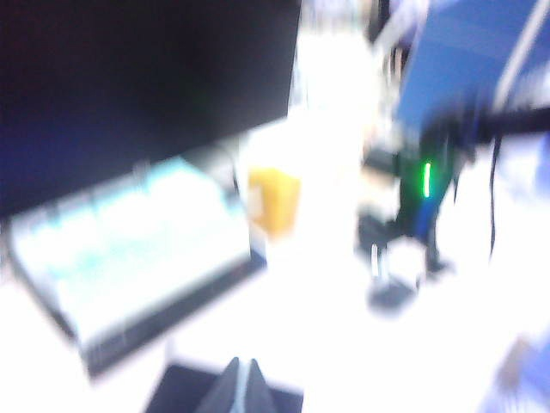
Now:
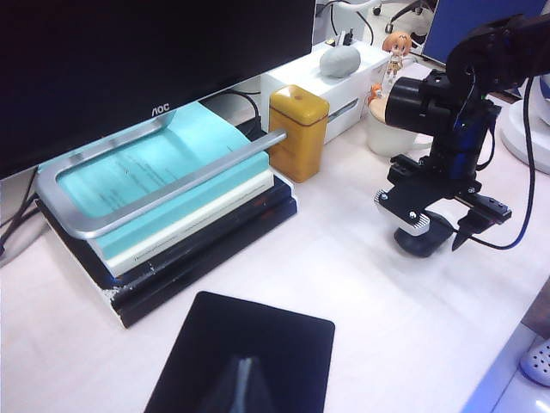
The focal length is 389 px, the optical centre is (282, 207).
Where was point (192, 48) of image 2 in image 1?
[173, 110]
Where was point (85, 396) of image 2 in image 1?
out of view
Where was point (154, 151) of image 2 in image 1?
[131, 203]
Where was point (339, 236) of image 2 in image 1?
[310, 288]
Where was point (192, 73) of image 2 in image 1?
[172, 132]
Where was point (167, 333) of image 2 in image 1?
[132, 389]
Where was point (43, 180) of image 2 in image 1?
[16, 229]
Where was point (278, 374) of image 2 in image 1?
out of view
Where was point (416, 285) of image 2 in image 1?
[383, 338]
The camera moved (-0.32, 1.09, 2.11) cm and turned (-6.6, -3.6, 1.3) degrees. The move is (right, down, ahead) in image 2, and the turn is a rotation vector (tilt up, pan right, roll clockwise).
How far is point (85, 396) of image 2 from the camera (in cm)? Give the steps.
In image 1: out of view, so can't triangulate
Estimated depth ≈ 41.0 cm
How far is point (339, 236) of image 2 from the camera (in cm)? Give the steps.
In image 1: (310, 288)
Lens distortion: small
Corrected for the turn = (310, 288) rotated by (6.6, 3.6, -1.3) degrees = (335, 242)
Parallax in y = 242 - 236 = 6 px, too small to triangulate
Estimated depth ≈ 58.4 cm
